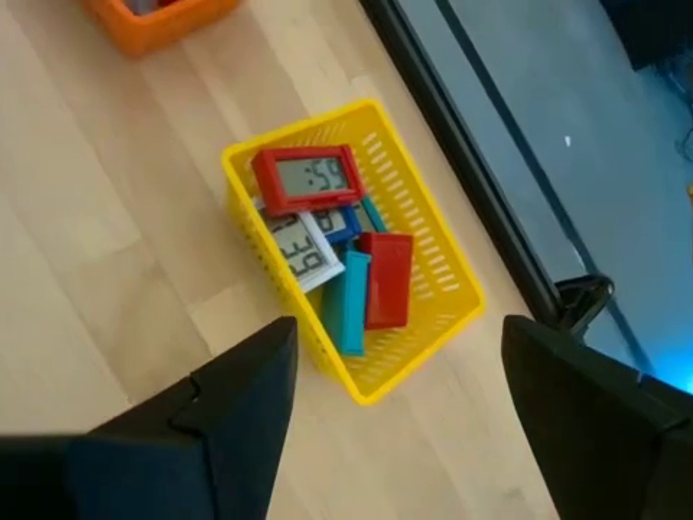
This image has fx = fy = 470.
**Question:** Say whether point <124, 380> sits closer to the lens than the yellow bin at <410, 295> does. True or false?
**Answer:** true

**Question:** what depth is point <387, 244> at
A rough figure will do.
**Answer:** approximately 300 mm

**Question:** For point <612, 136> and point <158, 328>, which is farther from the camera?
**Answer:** point <612, 136>

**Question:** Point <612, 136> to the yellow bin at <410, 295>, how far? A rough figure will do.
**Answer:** approximately 2179 mm

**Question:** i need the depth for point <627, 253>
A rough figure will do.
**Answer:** approximately 1939 mm

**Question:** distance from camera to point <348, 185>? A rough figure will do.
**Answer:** approximately 283 mm

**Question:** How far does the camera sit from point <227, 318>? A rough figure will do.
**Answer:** approximately 280 mm

